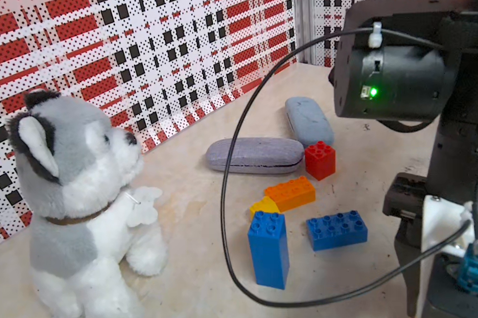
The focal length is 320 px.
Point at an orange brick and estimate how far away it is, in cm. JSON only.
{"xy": [295, 193], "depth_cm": 44.2}
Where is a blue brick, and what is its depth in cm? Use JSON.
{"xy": [269, 225], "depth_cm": 32.3}
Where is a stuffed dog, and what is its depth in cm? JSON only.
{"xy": [77, 159], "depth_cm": 28.3}
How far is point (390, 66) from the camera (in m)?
0.193
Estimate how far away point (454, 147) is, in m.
0.217
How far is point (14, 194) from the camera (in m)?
0.536
